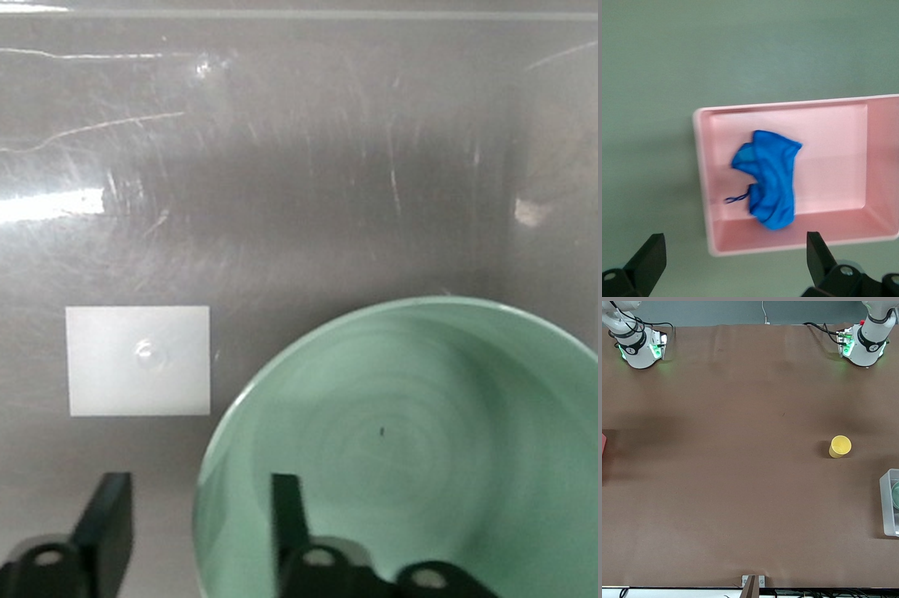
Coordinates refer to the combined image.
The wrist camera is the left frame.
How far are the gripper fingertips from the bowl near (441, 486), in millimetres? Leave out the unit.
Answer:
90
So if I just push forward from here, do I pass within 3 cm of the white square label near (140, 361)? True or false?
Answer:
False
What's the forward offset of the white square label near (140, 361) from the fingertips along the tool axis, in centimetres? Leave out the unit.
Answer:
4.0
